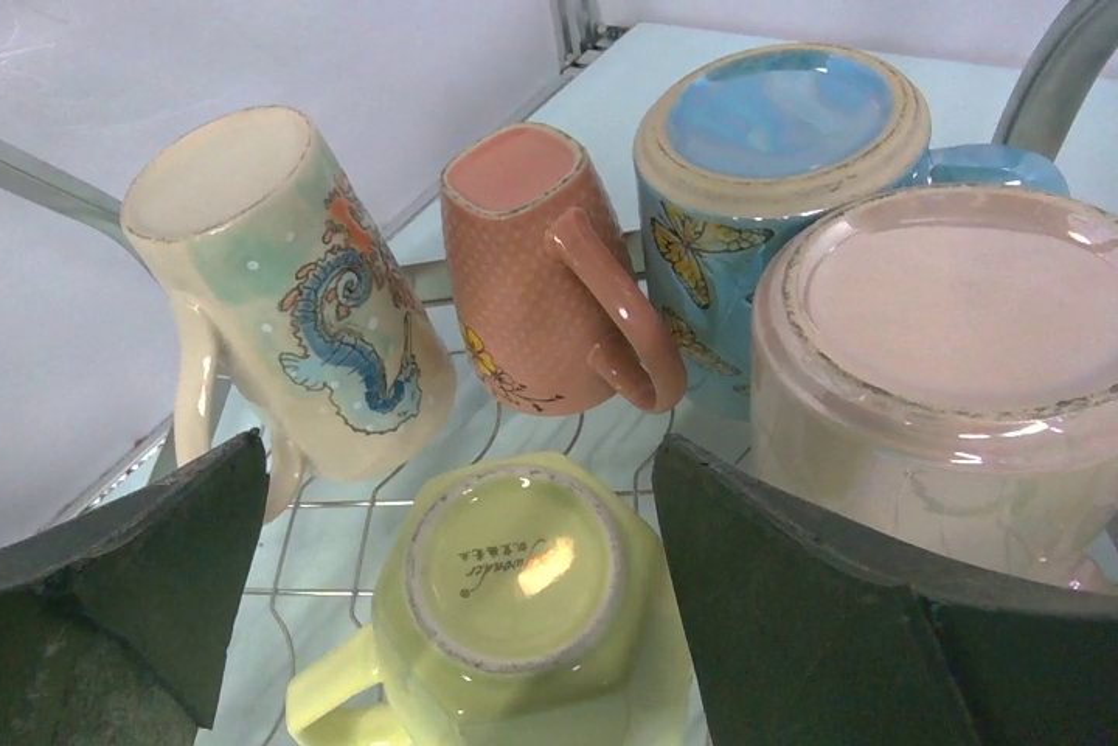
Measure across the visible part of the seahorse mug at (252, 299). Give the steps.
Actual span ~ 15.1 cm
Edges: (168, 150), (354, 478)
Span in the image = sqrt((354 - 168)**2 + (478 - 150)**2) = 377 px
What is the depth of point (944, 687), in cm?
6.0
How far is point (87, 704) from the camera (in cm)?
7.8
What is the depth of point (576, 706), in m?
0.125
